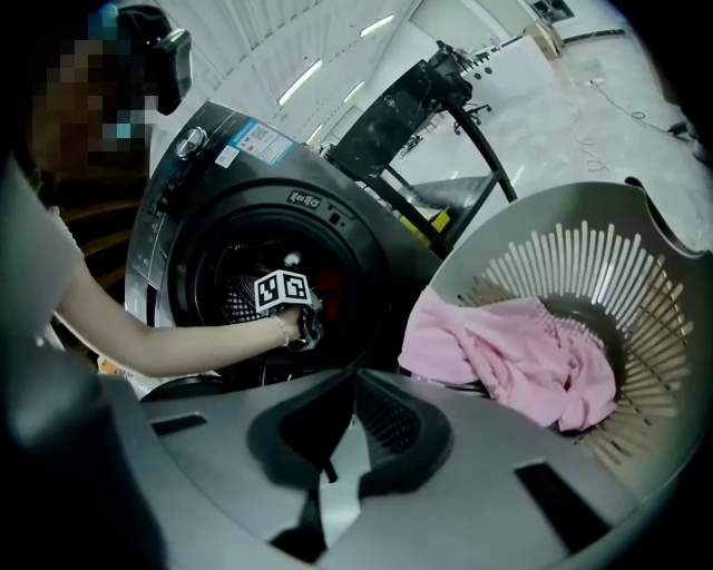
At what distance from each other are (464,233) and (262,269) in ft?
2.927

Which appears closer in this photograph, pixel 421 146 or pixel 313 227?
pixel 313 227

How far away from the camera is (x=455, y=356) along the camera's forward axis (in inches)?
8.79

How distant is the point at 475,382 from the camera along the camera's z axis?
242 mm

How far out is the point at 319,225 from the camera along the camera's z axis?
308 millimetres

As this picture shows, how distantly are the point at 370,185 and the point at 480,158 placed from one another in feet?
6.118

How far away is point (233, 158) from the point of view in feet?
0.691

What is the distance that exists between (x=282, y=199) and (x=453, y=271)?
1.030 ft

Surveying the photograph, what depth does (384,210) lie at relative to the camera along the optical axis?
33.5 cm

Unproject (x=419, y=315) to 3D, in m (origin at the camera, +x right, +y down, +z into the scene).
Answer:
(0.084, 0.041, 0.223)

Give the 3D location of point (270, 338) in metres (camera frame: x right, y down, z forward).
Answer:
(-0.152, 0.091, 0.263)

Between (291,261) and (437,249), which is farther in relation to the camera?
(291,261)

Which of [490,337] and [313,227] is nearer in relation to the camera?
[490,337]

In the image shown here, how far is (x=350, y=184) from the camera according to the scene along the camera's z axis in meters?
0.297

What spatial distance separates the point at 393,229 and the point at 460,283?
0.602 feet

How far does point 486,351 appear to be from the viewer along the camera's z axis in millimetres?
237

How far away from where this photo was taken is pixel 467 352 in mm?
229

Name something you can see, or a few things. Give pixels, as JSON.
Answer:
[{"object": "washing machine", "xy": [195, 185]}, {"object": "crumpled pink garment", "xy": [513, 352]}, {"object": "laundry basket", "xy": [625, 255]}]
